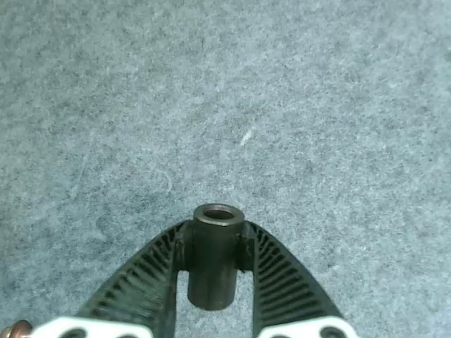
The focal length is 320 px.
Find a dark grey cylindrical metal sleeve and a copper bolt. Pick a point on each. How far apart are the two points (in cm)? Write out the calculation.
Dark grey cylindrical metal sleeve: pixel (216, 225), depth ~ 10.7 cm
Copper bolt: pixel (22, 325), depth ~ 18.7 cm
Difference in the image plane ~ 14.0 cm
Depth difference = 18.7 - 10.7 = 8.0 cm
Straight-line distance = sqrt(difference in the image plane**2 + depth difference**2) = sqrt(14.0**2 + 8.0**2) = 16.1 cm
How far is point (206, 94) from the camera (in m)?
0.198
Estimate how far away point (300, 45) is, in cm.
19.5
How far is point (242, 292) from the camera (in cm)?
17.9
